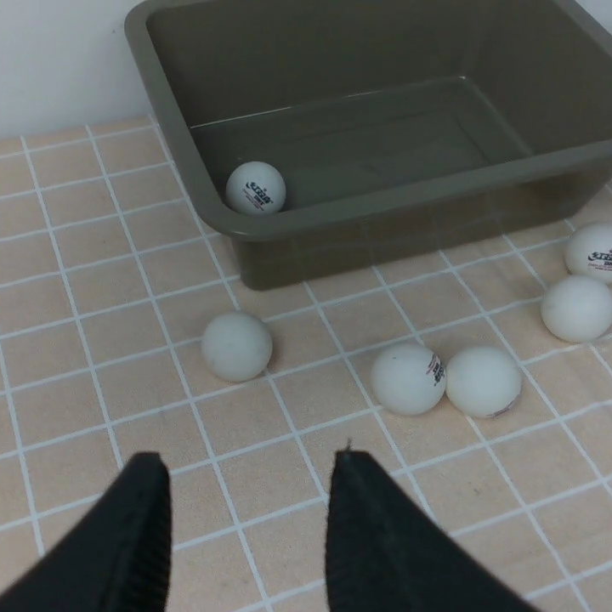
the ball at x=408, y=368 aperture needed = 38 mm
